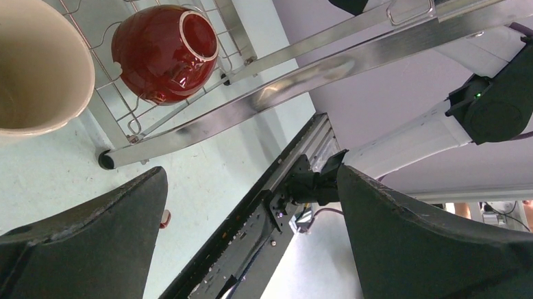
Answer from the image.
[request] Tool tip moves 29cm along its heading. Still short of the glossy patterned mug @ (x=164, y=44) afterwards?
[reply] No.
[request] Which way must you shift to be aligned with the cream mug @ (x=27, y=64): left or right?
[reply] Left.
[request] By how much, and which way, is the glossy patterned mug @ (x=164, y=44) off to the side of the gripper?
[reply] Approximately 8.9cm to the left.
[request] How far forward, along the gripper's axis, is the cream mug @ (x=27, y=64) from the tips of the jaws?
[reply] 11.2cm along the approach axis.
